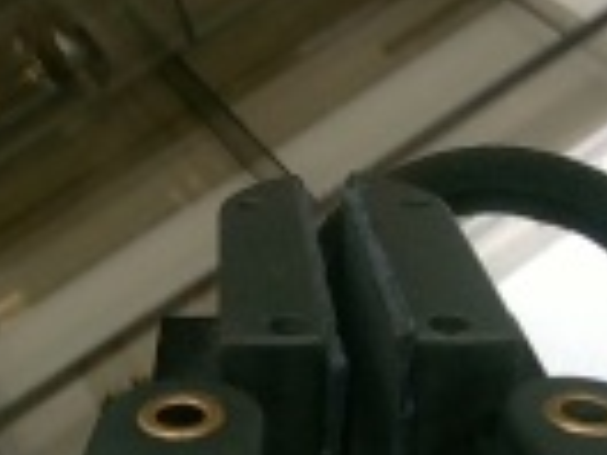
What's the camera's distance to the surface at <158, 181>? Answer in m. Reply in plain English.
It's 0.216 m away.
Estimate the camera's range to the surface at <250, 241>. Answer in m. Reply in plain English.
About 0.094 m from the camera.
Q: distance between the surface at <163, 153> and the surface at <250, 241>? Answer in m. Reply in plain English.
About 0.129 m, straight-line.
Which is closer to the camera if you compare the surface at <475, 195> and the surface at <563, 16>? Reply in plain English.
Going with the surface at <475, 195>.
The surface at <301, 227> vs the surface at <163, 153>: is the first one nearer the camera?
Yep
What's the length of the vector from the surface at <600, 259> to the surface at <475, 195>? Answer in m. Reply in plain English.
It's about 0.089 m.
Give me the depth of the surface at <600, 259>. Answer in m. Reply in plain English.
Maybe 0.190 m.
